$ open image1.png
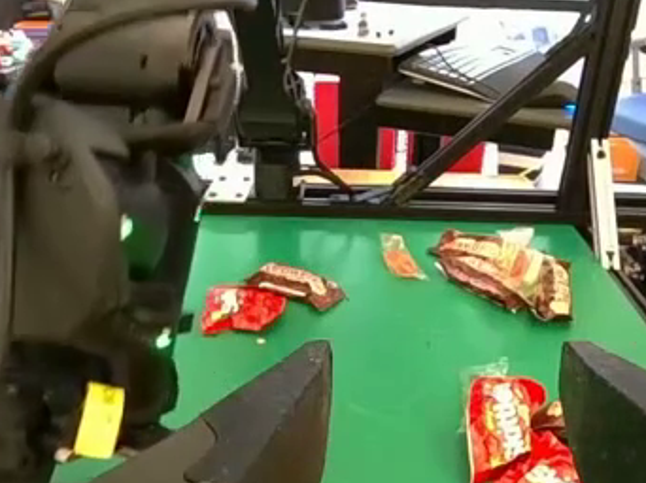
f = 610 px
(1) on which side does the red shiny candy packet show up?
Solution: Right
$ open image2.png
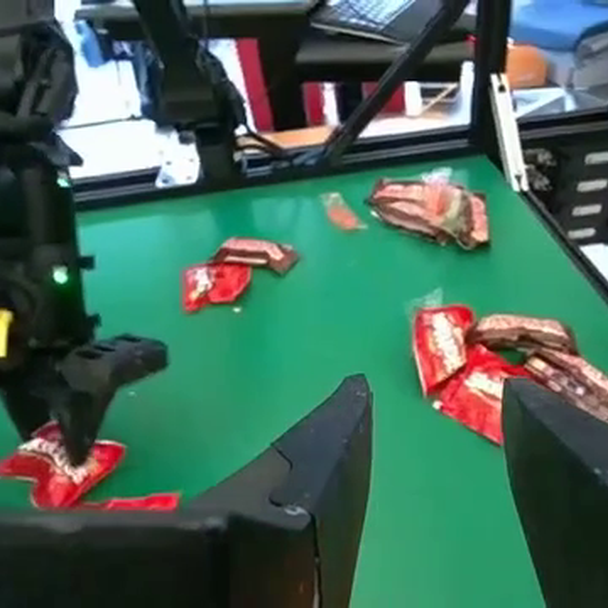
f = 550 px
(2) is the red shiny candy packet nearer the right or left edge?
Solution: Right
